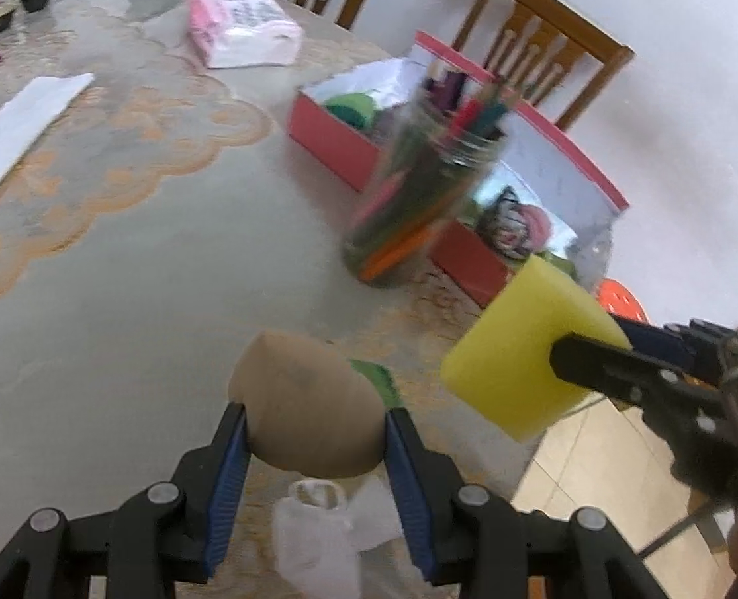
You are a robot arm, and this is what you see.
Compare the depth of the crumpled white plastic bag at (318,549) and point (539,440); which is closer to the camera?
The crumpled white plastic bag at (318,549)
Compare the depth of point (284,562) and point (501,273); which is closer to the camera?
Point (284,562)
Compare the depth of point (584,525) and point (578,71); which is closer to the camera?
Point (584,525)
Compare the depth of point (67,352) and point (485,278); which is closer to the camera?
Point (67,352)
What's the as-the-crow-flies distance from point (578,71) to the crumpled white plastic bag at (318,549), in cm?
113.2 centimeters
